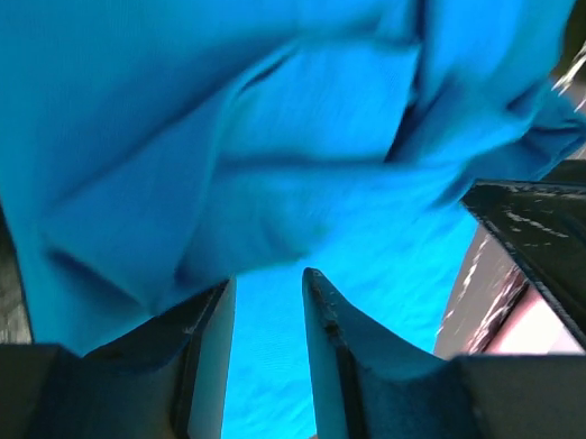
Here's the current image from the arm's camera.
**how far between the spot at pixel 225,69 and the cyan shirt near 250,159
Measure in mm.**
27 mm

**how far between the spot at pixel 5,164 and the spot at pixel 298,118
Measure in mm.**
72 mm

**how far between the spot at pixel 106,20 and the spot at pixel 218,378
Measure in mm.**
85 mm

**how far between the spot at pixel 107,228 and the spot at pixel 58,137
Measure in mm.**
23 mm

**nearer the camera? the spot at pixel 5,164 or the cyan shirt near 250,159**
the spot at pixel 5,164

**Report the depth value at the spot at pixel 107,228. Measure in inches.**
4 in

